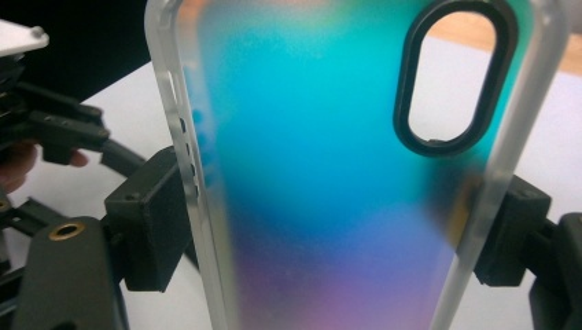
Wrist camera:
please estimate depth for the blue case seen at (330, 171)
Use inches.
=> 2.8 inches
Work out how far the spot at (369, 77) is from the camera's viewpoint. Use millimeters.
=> 61 millimeters
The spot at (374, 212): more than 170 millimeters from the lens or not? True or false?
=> false
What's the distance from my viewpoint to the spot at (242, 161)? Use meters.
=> 0.071 meters
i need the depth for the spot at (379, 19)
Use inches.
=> 2.2 inches
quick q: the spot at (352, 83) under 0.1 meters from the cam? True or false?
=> true
